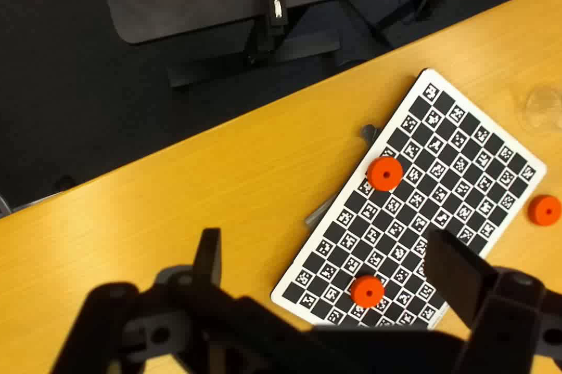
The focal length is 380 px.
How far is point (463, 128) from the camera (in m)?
0.414
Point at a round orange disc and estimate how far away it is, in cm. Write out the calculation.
Position in the image: (546, 204)
Opposite edges: (545, 195), (545, 225)
Span in the image = 225 - 195 = 30 px
Real span: about 3.6 cm
Distance = focal length * real span / span in the image = 380 * 3.6 / 30 = 45.6 cm
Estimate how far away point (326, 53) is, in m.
1.428
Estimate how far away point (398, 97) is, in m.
0.420
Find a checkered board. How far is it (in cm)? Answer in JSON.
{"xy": [474, 174], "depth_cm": 42.6}
